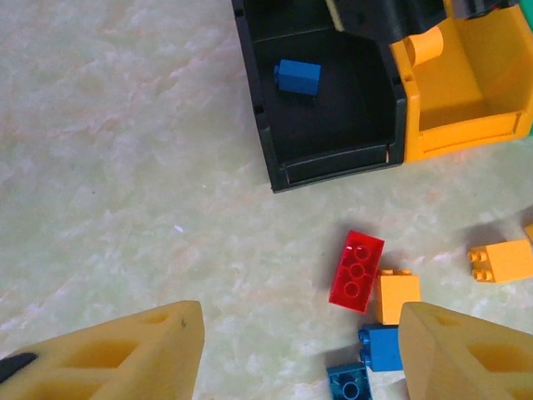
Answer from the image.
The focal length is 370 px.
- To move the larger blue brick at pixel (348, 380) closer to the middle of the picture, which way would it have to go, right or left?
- left
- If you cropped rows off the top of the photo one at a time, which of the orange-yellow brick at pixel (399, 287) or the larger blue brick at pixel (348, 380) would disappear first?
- the orange-yellow brick
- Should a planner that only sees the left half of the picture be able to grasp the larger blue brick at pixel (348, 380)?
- no
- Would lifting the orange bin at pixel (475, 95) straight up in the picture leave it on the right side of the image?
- yes
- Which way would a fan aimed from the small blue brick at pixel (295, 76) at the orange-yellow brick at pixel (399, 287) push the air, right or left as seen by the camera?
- right
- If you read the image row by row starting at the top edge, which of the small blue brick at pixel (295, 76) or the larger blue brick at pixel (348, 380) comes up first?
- the small blue brick
